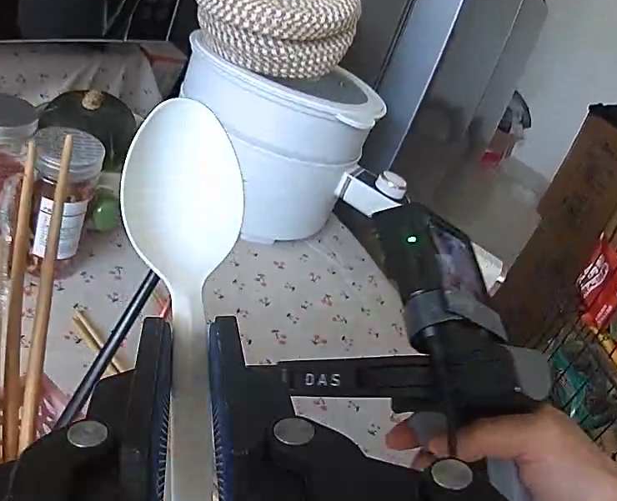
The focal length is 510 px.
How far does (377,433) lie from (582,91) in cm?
289.3

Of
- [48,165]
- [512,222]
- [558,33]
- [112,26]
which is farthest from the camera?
[558,33]

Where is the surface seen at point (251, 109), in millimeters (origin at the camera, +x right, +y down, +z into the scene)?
(-53, -137, 483)

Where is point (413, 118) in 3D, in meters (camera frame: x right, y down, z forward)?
(0.155, -0.181, 0.702)

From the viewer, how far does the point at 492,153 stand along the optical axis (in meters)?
2.722

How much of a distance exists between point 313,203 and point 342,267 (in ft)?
0.301

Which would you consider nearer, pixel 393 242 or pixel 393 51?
pixel 393 242

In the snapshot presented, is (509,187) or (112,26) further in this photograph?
(509,187)

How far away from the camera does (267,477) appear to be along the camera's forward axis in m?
0.075

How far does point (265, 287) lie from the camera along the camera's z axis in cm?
52.7

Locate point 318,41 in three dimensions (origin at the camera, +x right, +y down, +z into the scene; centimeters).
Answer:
(1.6, -20.0, 46.8)

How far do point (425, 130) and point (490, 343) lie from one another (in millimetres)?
590

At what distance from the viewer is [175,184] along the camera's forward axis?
14.2 centimetres

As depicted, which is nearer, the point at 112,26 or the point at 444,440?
the point at 444,440

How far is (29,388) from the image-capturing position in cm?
20.4

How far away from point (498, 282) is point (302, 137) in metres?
0.262

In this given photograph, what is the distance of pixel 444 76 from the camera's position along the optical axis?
719 millimetres

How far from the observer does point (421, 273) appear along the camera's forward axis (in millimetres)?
266

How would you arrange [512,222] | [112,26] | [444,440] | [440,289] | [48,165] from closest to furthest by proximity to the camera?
[444,440] < [440,289] < [48,165] < [112,26] < [512,222]

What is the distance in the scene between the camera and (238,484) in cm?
7.3

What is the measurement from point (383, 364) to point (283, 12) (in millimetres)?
319

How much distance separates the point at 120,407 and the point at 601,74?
3191 mm

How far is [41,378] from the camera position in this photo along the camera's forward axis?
0.683ft
